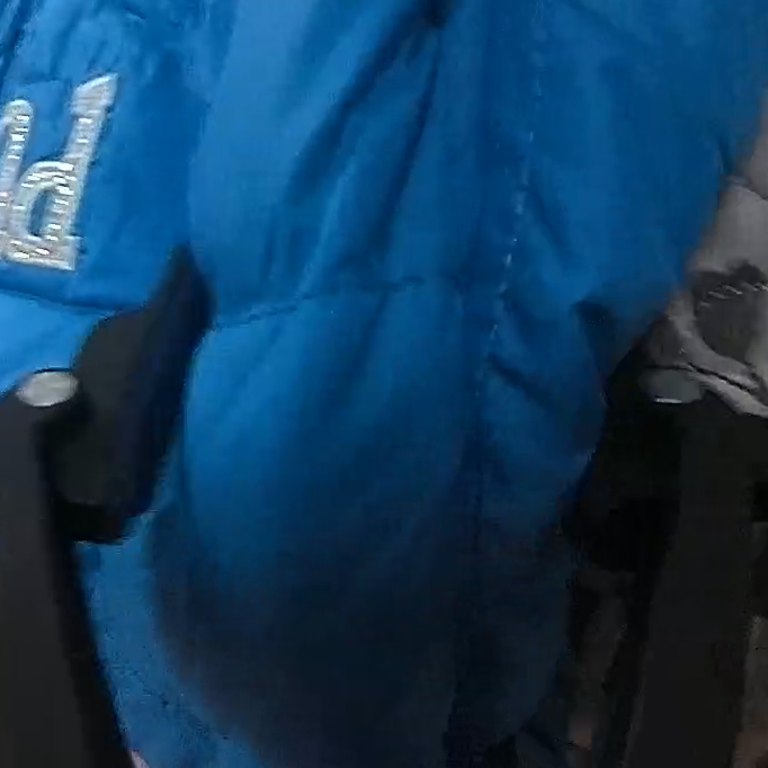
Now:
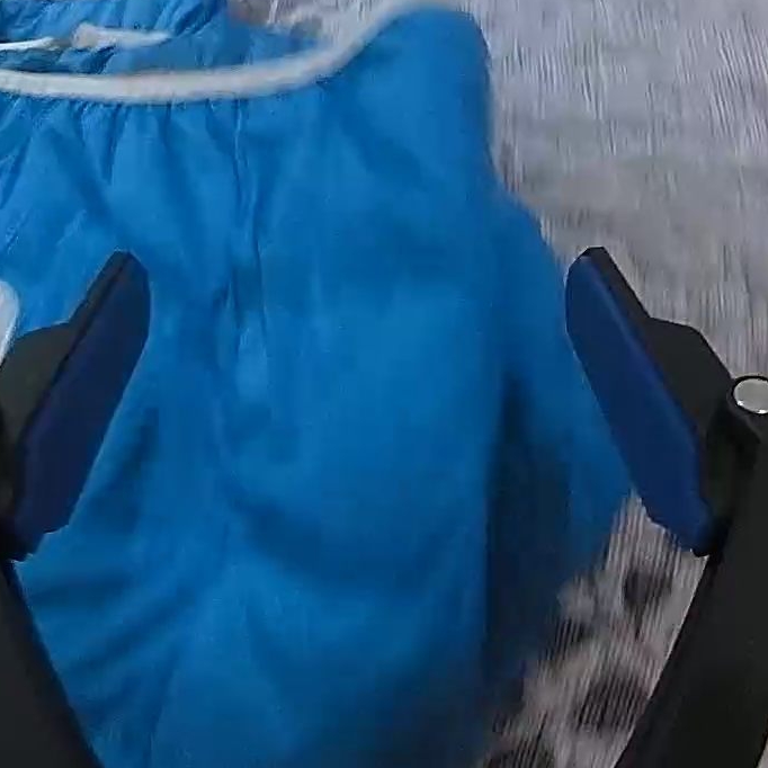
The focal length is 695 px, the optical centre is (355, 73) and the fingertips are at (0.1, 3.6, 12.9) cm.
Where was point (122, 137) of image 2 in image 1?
out of view
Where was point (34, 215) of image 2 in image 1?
[50, 24]
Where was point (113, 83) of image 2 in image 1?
out of view
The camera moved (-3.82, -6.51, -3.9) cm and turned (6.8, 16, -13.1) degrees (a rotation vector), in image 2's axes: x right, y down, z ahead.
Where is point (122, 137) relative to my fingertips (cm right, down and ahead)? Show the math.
In image 1: out of view, so can't triangulate
Depth by eye ~ 22.2 cm
Right of the camera ~ -7.8 cm
Down from the camera ~ 2.2 cm
From the fingertips = (right, down, depth) - fingertips = (-7.8, 2.2, 22.2) - (0.1, 3.6, 12.9) = (-7.9, -1.4, 9.3) cm
Between the fingers? no
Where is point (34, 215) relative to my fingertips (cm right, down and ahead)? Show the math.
In image 1: (50, 24)
Lens distortion: large, but it mostly cancels out here
With the camera's turn undone = (50, 24) rotated by (-6.8, -16, 13.1) degrees = (-202, 0)
Shift in x = -202 - 34 = -236 px
Pixels from centre = -202 - 355 = -557 px
Depth = (focal length * move right - pixels from centre * move ahead) / shift = (695 * (-3.82) - (-557) * (-3.9)) / (-236) = (-2654.9 - 2172.3) / (-236) = -4827.2 / (-236) = 20.5 cm
Right of the camera ~ -10.5 cm
Down from the camera ~ 4.6 cm
From the fingertips = (right, down, depth) - fingertips = (-10.5, 4.6, 20.5) - (0.1, 3.6, 12.9) = (-10.6, 1.0, 7.6) cm
Between the fingers? no
